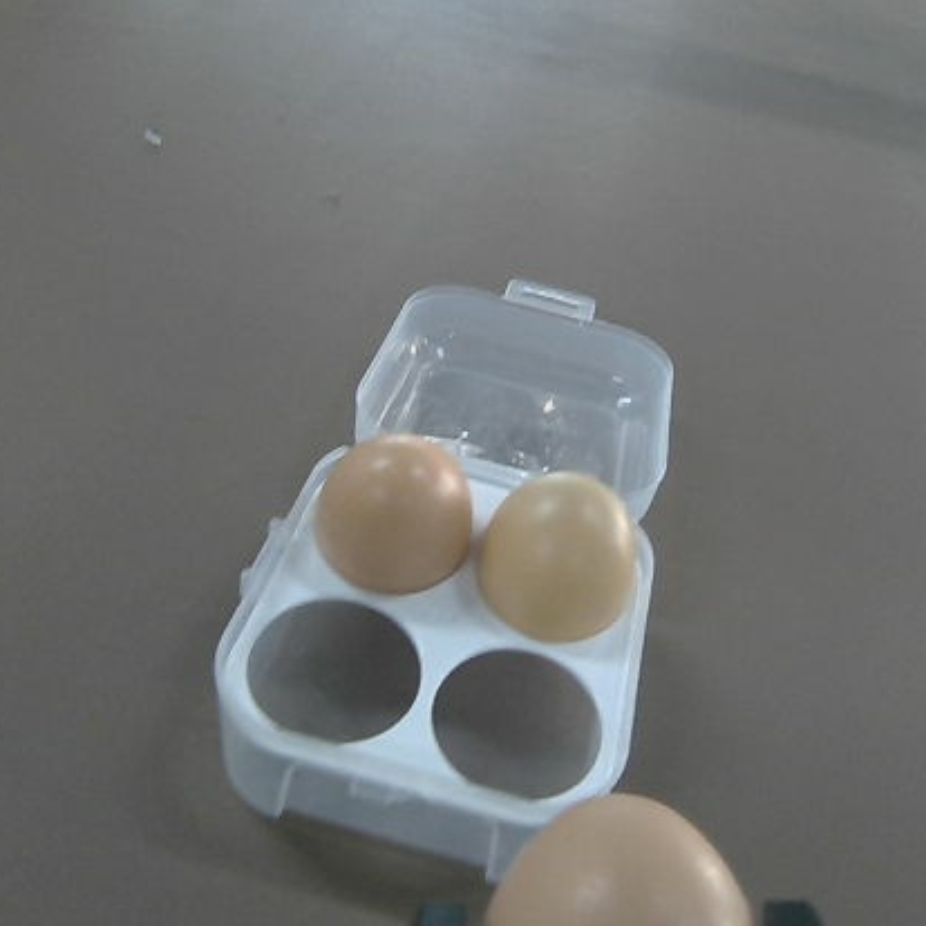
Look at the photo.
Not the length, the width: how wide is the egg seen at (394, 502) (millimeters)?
Around 40mm across.
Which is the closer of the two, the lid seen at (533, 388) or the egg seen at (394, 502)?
It's the egg.
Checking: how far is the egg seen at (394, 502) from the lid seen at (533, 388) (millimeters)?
Roughly 140mm in a straight line.
